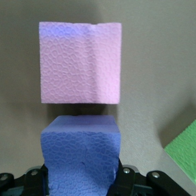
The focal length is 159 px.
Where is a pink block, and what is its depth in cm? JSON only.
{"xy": [81, 61], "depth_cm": 11.7}
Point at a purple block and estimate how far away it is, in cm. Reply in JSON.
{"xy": [81, 155], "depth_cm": 11.2}
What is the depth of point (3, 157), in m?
0.189
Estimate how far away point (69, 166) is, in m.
0.114
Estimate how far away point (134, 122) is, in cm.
18.6
